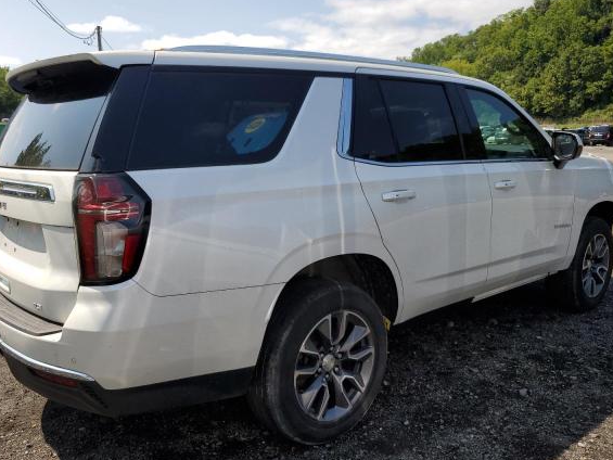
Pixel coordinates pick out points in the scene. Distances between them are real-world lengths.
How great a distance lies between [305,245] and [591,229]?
315 cm

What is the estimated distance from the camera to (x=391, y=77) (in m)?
3.16

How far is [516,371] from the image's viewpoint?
11.8 feet

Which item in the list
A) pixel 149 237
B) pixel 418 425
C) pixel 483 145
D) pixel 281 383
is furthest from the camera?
pixel 483 145

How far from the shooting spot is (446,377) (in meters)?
3.50

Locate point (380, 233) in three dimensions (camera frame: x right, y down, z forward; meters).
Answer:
(0.38, 0.02, 2.84)

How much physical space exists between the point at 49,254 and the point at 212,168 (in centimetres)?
75

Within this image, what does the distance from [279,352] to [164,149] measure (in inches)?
39.1

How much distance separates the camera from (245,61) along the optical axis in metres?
2.54

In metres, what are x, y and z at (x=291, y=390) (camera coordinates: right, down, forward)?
(-0.07, 0.72, 2.50)

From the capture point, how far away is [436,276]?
3.22m

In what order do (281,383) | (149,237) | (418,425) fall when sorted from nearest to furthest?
(149,237) < (281,383) < (418,425)

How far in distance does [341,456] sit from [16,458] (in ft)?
5.05

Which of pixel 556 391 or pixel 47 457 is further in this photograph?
pixel 556 391

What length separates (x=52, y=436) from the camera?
281 cm

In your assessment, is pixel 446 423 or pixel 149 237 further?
pixel 446 423

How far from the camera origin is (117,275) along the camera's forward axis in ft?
6.80

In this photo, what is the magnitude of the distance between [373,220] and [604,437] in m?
1.60

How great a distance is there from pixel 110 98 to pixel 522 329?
3.52 m

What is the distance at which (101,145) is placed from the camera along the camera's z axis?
2113 mm

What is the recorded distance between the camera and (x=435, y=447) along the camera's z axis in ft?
8.88

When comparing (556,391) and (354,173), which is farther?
(556,391)

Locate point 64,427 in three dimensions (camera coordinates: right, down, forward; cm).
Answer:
(-127, 104, 289)
